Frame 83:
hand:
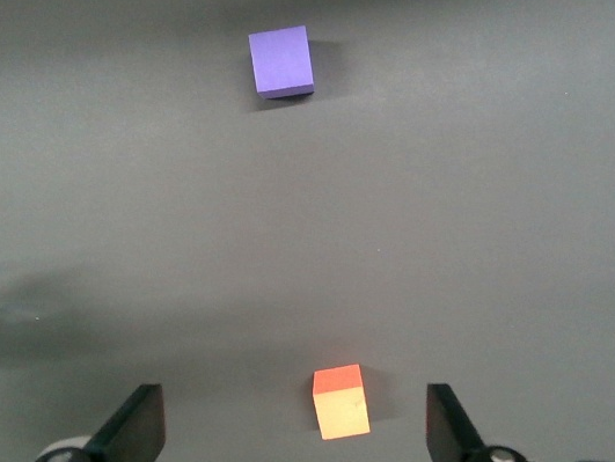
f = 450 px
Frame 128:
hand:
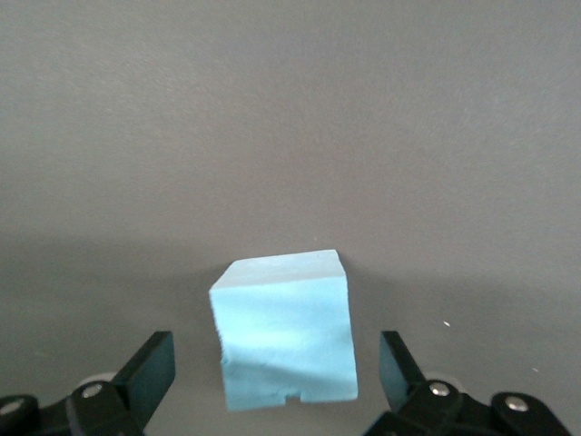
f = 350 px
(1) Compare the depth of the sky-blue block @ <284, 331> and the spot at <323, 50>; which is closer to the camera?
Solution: The sky-blue block @ <284, 331>
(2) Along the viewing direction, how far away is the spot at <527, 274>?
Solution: 214 mm
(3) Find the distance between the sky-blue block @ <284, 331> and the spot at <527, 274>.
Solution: 159 mm
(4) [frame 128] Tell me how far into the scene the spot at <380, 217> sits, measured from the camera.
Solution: 210 mm
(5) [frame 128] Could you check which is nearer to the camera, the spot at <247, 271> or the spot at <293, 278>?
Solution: The spot at <293, 278>
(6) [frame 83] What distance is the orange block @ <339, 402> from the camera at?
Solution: 532 mm
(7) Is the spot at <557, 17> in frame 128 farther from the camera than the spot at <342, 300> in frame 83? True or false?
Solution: False
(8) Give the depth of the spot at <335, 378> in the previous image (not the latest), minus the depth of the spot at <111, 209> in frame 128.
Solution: 355 mm
